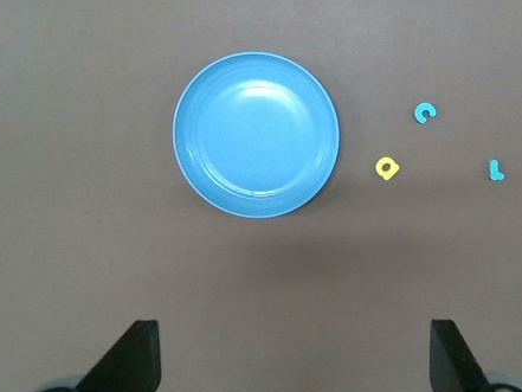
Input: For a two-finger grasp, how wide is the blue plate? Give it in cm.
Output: 19.8
